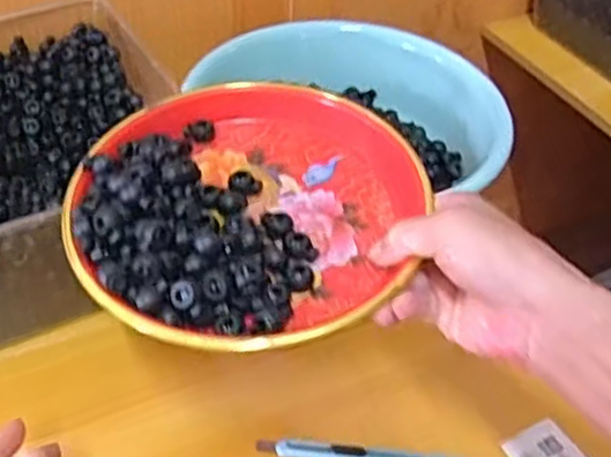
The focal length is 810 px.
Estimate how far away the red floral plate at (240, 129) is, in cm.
51.0
